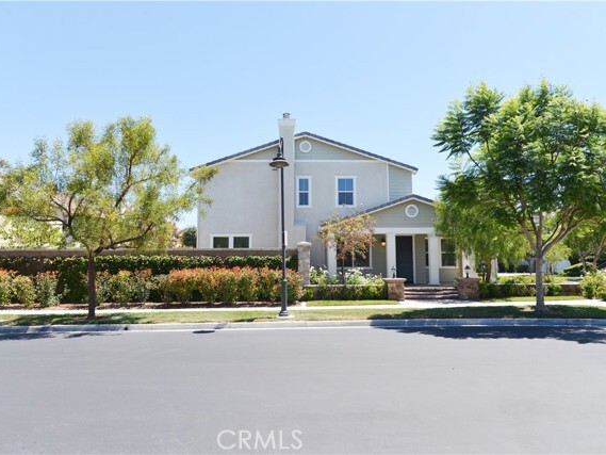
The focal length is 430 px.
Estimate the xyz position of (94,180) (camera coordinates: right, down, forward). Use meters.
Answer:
(-6.03, -1.36, 12.56)

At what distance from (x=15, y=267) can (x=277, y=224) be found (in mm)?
11982

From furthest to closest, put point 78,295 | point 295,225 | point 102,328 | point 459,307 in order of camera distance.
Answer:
point 295,225, point 78,295, point 459,307, point 102,328

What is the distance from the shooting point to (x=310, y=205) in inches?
925

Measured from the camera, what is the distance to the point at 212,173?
47.7 feet

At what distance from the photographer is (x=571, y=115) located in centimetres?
1216

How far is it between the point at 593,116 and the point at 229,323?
12213mm

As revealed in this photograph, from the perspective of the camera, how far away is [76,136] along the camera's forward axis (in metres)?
12.9

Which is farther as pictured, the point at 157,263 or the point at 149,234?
the point at 157,263

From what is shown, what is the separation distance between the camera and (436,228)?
20031 millimetres

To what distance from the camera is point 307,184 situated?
23.7m

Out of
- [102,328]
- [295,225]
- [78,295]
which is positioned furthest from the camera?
[295,225]

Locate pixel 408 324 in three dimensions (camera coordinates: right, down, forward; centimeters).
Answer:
(304, 279, 1221)

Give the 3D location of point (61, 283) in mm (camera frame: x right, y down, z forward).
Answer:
(-9777, 2286, 17624)

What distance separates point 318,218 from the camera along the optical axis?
925 inches

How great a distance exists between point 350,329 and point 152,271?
986 cm

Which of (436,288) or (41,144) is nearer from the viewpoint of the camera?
(41,144)

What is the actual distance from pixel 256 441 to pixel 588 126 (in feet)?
42.7

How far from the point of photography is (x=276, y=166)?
13638 millimetres

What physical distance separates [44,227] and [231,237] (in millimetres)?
10988

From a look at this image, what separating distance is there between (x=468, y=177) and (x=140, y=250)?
11.3 meters

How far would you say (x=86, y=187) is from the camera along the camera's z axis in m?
12.4

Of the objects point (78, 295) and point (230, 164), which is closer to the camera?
point (78, 295)
